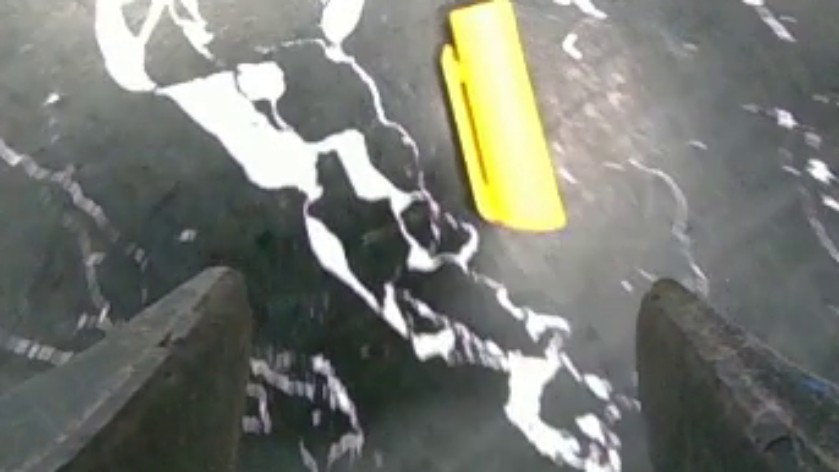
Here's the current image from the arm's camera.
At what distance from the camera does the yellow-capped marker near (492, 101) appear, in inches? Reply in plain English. Close to 7.4 inches.
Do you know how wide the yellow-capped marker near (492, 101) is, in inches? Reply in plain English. The yellow-capped marker near (492, 101): about 0.6 inches.
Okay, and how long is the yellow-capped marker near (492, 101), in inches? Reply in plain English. I'd put the yellow-capped marker near (492, 101) at 1.6 inches.
